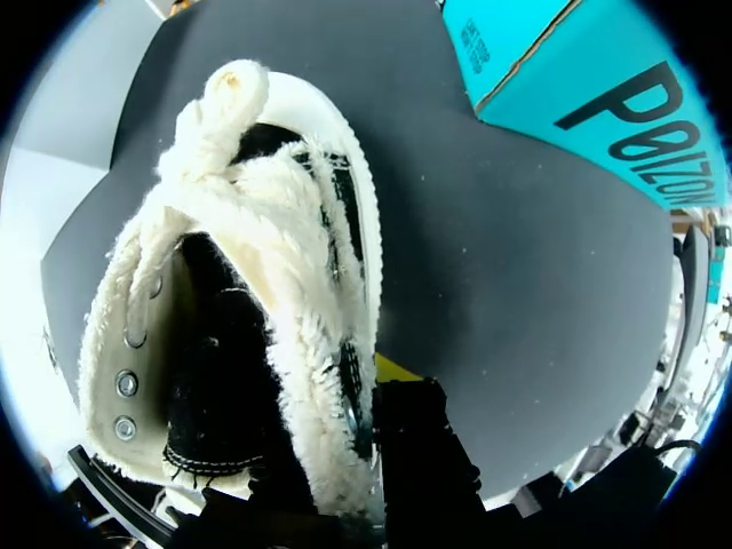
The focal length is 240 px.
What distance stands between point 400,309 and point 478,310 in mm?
48

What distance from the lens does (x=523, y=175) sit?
12.6 centimetres

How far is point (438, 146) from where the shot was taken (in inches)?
4.87

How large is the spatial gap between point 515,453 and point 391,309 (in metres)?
0.198

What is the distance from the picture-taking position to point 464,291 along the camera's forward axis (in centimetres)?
13.1

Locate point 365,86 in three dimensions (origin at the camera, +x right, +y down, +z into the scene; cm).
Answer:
(0.0, -11.5, 12.0)

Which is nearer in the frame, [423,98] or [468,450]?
[423,98]

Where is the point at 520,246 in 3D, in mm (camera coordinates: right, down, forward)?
(98, -15, 129)

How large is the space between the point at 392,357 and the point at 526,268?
0.101 m

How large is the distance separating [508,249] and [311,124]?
0.127 metres

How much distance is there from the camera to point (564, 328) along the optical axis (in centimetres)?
13.5

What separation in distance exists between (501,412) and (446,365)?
0.240 feet

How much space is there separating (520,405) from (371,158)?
0.678 ft

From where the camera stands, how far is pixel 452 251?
0.129 metres

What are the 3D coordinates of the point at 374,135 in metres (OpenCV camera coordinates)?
(0.005, -0.077, 0.123)

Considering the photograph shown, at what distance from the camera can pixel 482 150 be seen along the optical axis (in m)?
0.124

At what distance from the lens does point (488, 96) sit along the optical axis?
0.317ft

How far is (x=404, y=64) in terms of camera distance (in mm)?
118

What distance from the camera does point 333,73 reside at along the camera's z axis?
0.118 m
